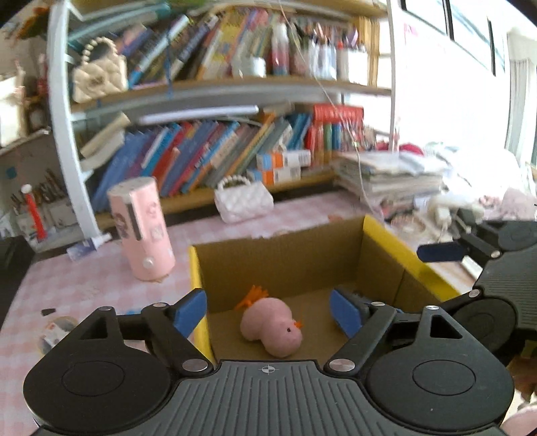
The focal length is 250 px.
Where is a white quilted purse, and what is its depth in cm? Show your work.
Pixel: (243, 201)
Edges: (215, 204), (267, 189)
Size in the image = √((267 - 215)² + (204 - 189)²) = 54 px
Actual size ≈ 12.7 cm
Distance from the camera = focal length × actual size / size in the image = 250 × 12.7 / 54 = 58.8 cm
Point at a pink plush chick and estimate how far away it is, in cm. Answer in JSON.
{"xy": [273, 327], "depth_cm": 26.4}
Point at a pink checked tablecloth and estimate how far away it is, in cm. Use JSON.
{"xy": [84, 278], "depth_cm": 39.1}
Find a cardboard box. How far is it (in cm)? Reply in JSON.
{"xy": [279, 258], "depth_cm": 31.4}
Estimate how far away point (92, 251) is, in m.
0.466
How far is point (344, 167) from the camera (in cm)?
65.3
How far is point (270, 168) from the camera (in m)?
0.649
